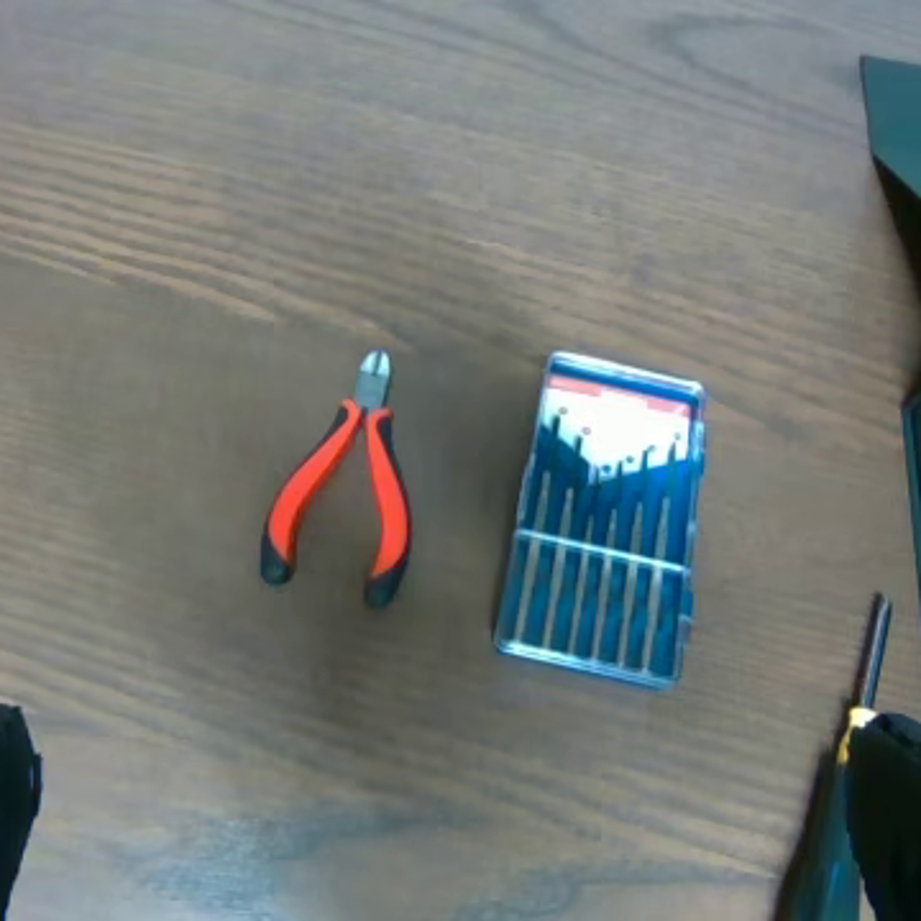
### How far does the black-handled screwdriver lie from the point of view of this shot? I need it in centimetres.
approximately 28.7 centimeters

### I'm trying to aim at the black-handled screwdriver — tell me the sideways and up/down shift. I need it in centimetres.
right: 13.3 centimeters, then down: 18.5 centimeters

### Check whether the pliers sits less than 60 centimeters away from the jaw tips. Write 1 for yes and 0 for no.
1

